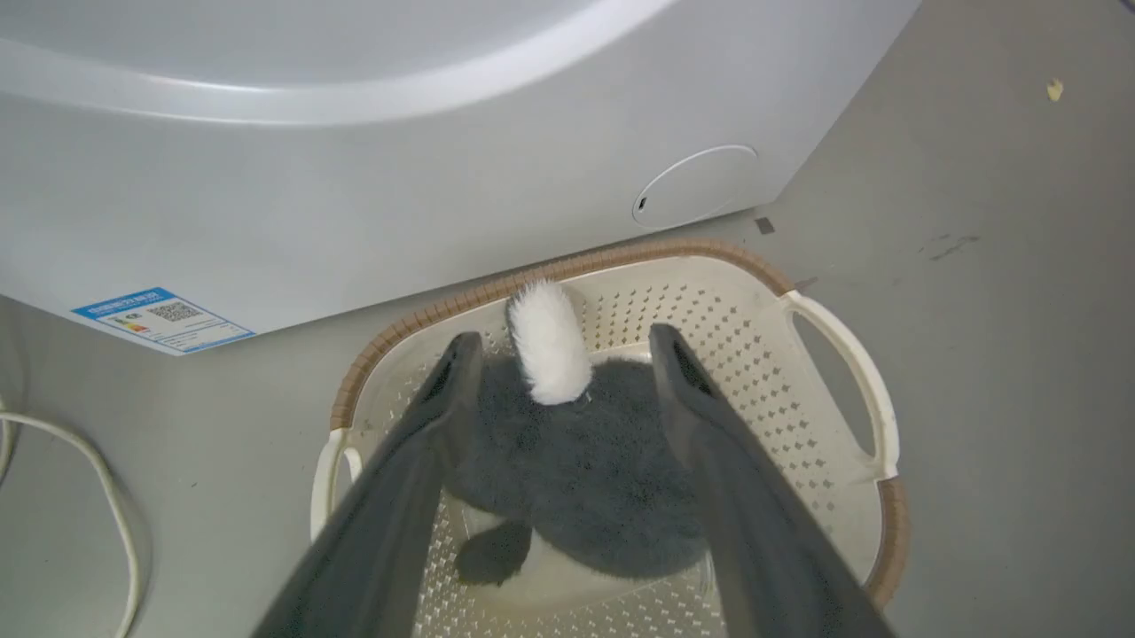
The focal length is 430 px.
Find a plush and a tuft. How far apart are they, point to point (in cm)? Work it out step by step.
Plush: at (584, 478), depth ≈ 27.2 cm
Tuft: at (550, 341), depth ≈ 27.7 cm
Gap in the image plane ≈ 8.9 cm
Depth gap = 27.7 - 27.2 = 0.5 cm
Straight-line distance = √(gap in the image plane² + depth gap²) = √(8.9² + 0.5²) = 8.9 cm
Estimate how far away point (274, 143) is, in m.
0.224
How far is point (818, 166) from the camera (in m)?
0.506
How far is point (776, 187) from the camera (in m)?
0.415
